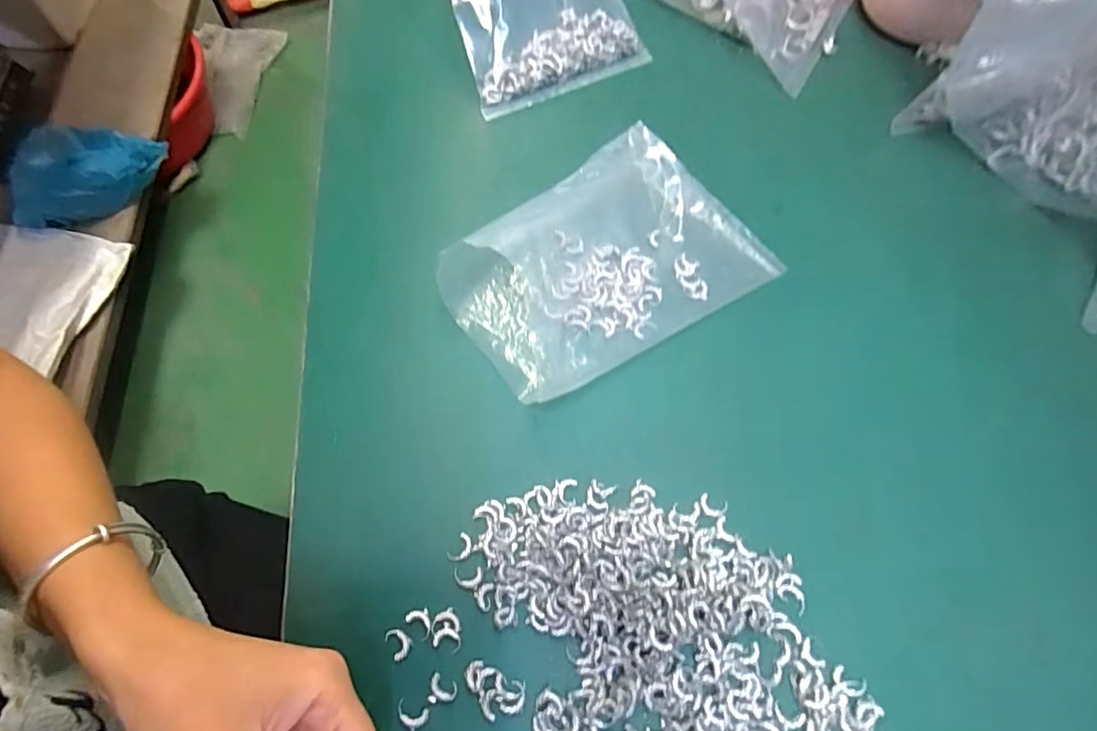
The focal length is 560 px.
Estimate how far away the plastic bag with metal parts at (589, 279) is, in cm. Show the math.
Opposite edges: (482, 353), (716, 198)
Real size ≈ 18.4 cm
Size in pixels = √((716 - 482)² + (353 - 198)²) = 281 px
Distance = focal length × real size / size in pixels = 560 × 18.4 / 281 = 36.7 cm
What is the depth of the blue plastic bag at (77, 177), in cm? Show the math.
Opposite edges: (6, 175), (156, 174)
Real size ≈ 27.9 cm
Size in pixels = √((156 - 6)² + (175 - 174)²) = 150 px
Distance = focal length × real size / size in pixels = 560 × 27.9 / 150 = 104.2 cm
